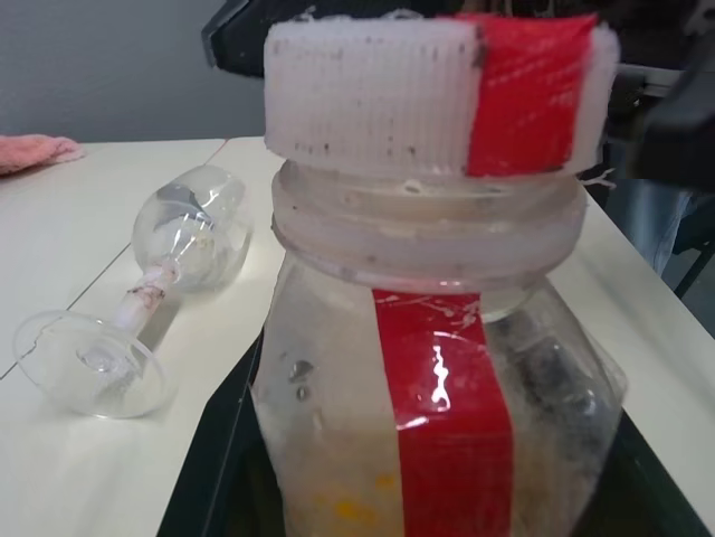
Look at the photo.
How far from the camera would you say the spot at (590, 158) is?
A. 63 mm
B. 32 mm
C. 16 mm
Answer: A
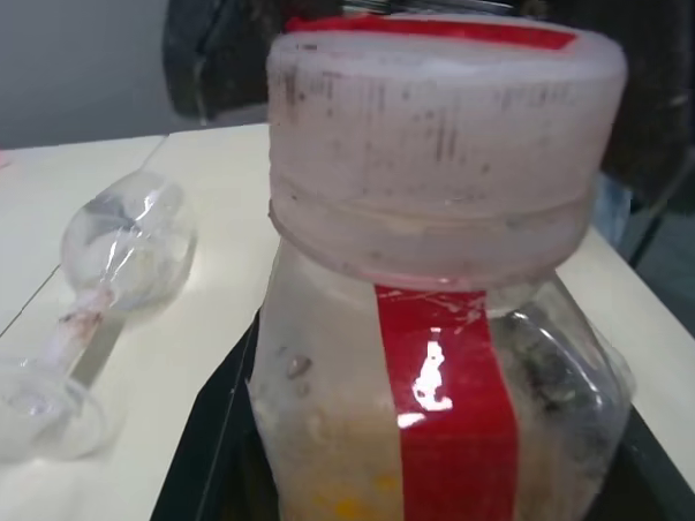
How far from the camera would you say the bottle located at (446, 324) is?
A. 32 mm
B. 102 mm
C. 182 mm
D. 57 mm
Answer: D
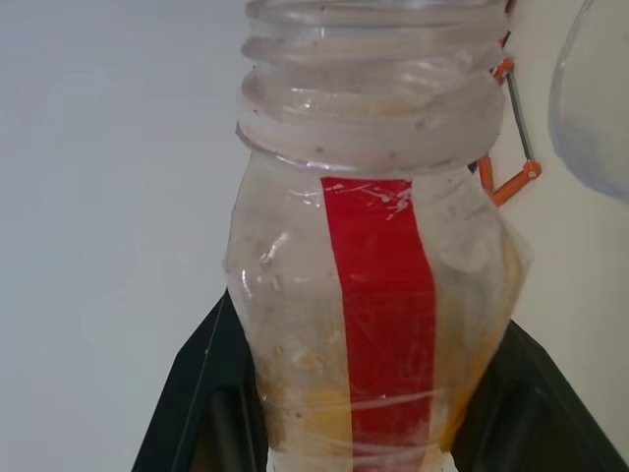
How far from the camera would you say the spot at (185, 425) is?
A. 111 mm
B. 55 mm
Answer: B
